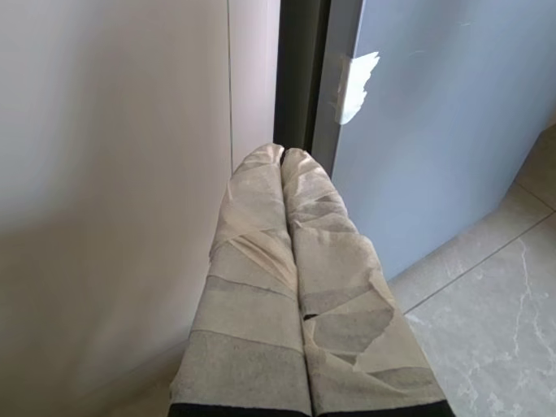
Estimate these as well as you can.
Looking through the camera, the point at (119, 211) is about 665mm away.
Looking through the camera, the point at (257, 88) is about 670mm away.
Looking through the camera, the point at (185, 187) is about 712mm away.
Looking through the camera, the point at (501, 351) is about 1171mm away.
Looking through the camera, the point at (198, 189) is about 733mm away.
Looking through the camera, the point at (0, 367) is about 730mm away.
